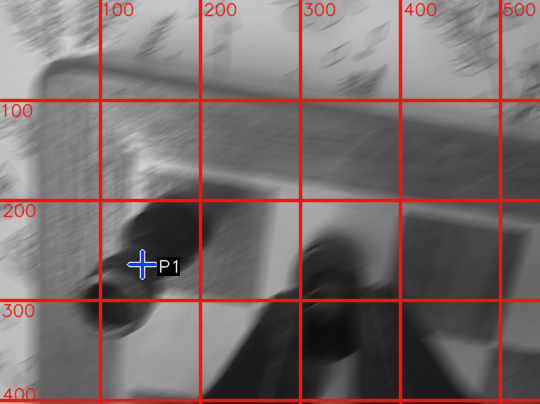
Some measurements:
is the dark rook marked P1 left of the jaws Yes
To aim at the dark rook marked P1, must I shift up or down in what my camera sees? Up, as the camera sees it.
